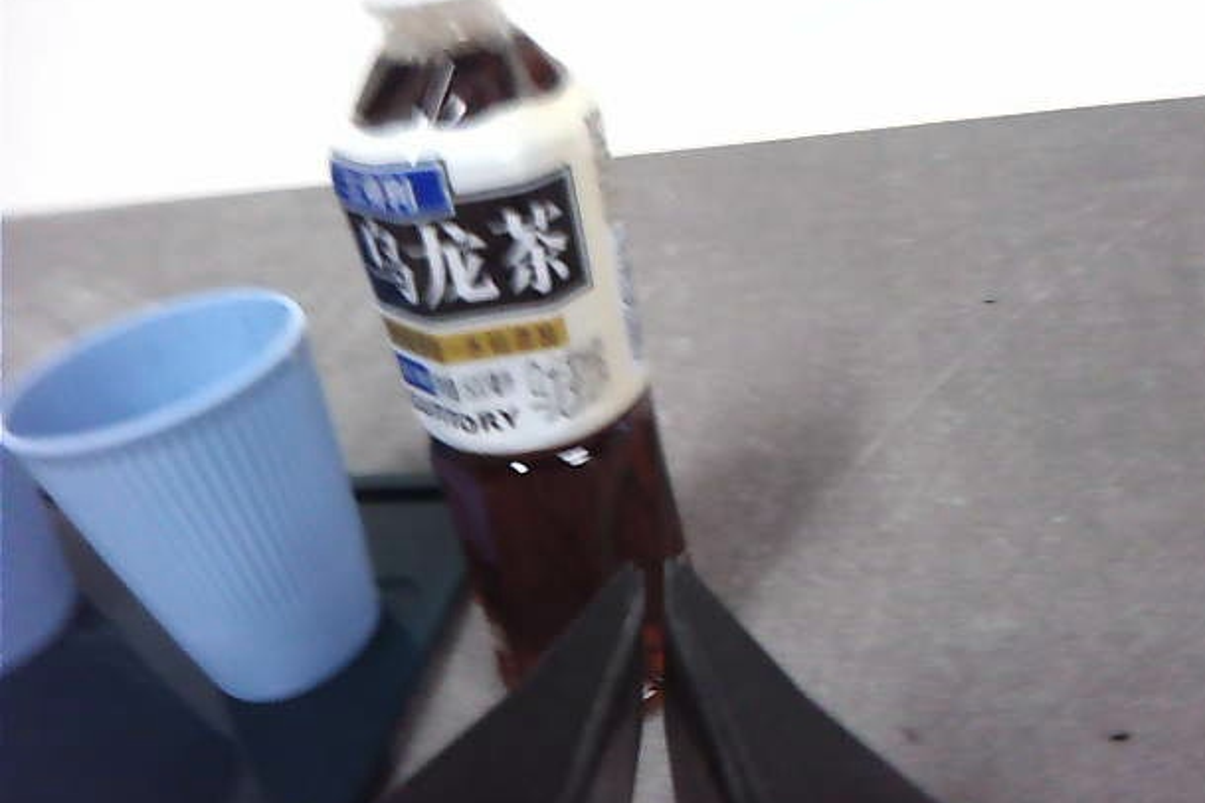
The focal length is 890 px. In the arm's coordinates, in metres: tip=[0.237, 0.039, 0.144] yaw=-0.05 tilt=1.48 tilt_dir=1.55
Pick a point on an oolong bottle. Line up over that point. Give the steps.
Oolong bottle: at (519, 323)
Going straight down, the gripper lands: below the image
Offset right in the image ≈ -0.027 m
Offset up in the image ≈ 0.080 m
Image right, in the arm's axes = (cos(yaw), sin(yaw)) = (cos(-0.05), sin(-0.05)) = (0.999, -0.050)
Image up, in the arm's axes = (-sin(yaw), cos(yaw)) = (0.050, 0.999)
Move = offset right × image right + offset up × image up = -0.027 × (0.999, -0.050) + 0.080 × (0.050, 0.999) = (-0.023, 0.081) m
Target = tip + move = (0.237, 0.039) + (-0.023, 0.081) = (0.214, 0.120) m
Length of the move = √((-0.023)² + 0.081²) = 0.084 m
Lined up before the move (within 0.02 m)? 0.084 ≥ 0.02, so no
